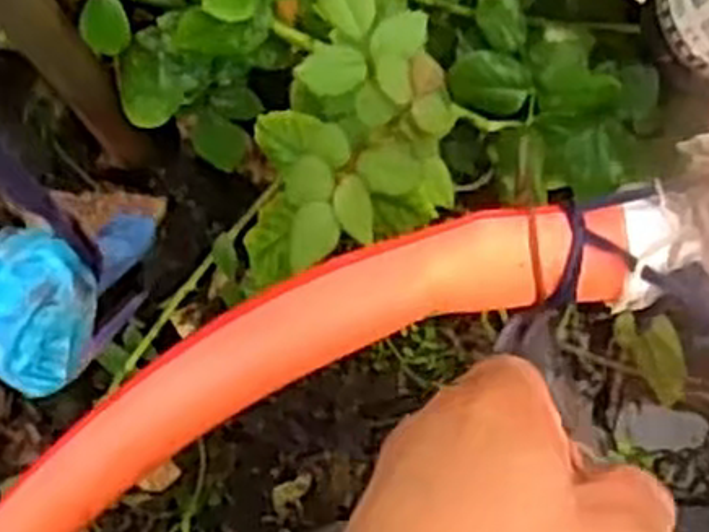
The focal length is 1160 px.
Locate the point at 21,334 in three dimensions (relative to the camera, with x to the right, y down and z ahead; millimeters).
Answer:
(-82, 17, 290)

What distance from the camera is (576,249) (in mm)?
361

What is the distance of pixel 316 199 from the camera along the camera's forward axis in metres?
0.444

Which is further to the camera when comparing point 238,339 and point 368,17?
point 368,17

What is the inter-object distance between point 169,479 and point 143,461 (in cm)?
23.6

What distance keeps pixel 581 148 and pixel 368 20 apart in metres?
0.151

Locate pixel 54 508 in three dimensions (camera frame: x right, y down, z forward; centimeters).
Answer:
(-11.3, 9.1, 43.6)

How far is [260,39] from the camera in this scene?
51.5cm

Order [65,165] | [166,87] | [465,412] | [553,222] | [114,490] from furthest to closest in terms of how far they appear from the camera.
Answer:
[65,165] → [166,87] → [114,490] → [553,222] → [465,412]

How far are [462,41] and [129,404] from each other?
27.0 centimetres

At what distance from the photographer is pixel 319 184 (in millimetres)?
444

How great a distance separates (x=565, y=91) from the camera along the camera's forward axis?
1.789 ft

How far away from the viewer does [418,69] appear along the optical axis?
1.424 feet

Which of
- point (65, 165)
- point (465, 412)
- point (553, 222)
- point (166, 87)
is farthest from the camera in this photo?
point (65, 165)

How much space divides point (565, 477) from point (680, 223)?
0.126 meters

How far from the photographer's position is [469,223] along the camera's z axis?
370mm

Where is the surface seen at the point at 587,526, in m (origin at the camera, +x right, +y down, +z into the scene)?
(0.052, 0.058, 0.255)

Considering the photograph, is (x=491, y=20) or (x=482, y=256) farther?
(x=491, y=20)

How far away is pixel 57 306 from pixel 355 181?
17.9 centimetres

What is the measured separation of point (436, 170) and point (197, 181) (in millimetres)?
213

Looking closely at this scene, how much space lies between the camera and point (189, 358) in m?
0.402

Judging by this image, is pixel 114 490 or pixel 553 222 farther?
pixel 114 490

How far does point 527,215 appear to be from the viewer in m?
0.367
